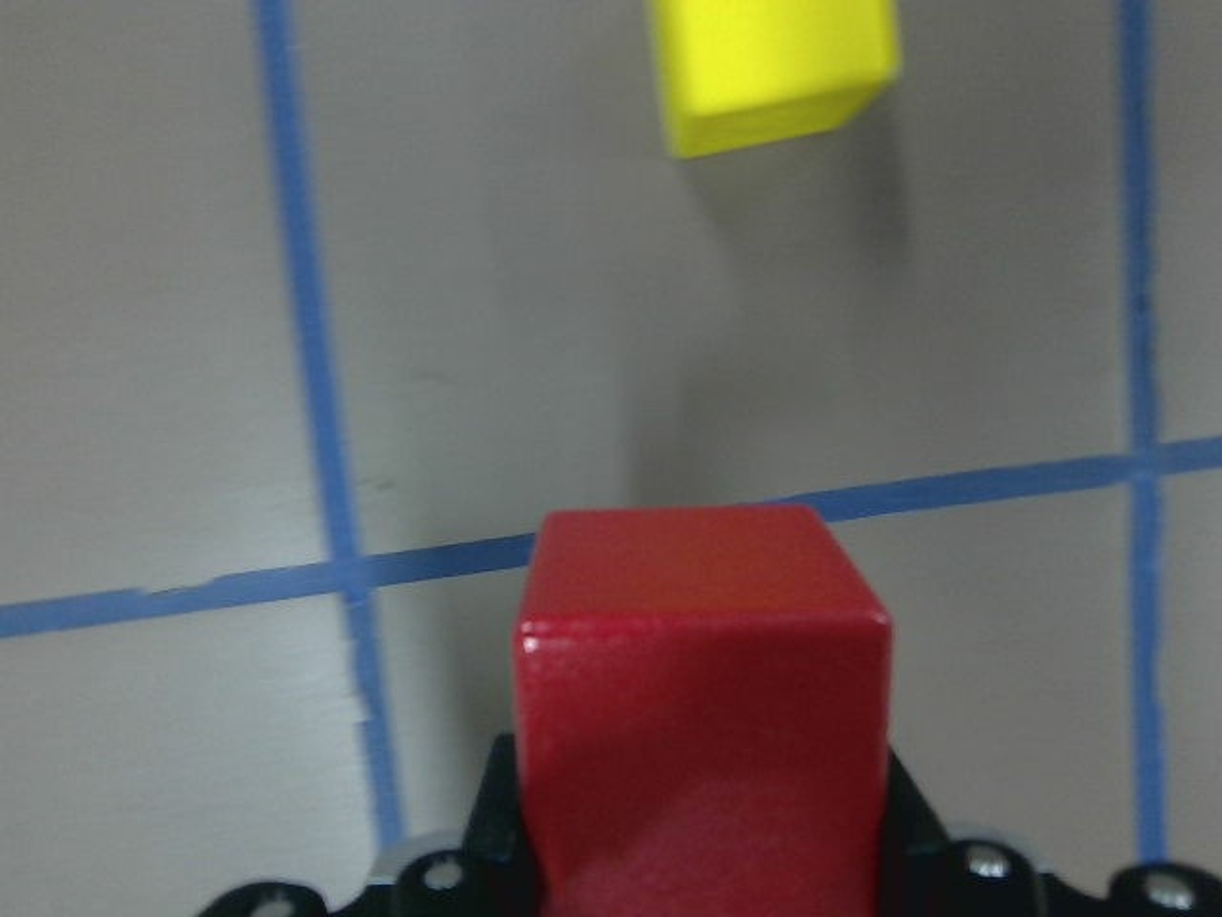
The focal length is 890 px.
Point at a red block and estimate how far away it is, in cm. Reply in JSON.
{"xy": [701, 654], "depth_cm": 11.5}
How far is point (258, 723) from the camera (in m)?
0.277
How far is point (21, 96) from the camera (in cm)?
25.4
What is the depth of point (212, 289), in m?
0.261
